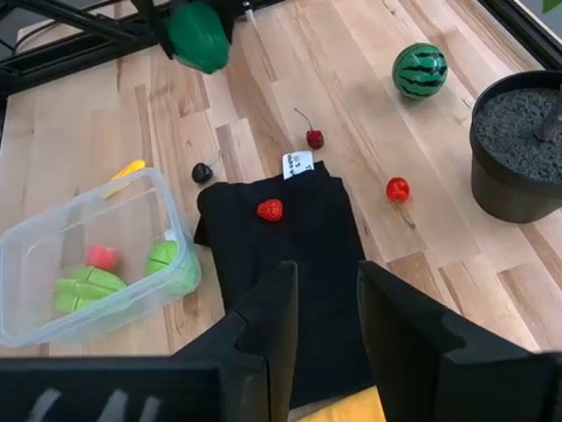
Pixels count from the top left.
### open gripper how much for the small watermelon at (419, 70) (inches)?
2.4 in

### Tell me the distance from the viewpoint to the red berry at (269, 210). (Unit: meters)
0.399 m

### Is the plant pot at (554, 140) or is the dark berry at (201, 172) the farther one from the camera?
the dark berry

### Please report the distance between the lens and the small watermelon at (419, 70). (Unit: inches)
16.7 in

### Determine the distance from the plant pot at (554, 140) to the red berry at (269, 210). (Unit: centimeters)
26.4 cm

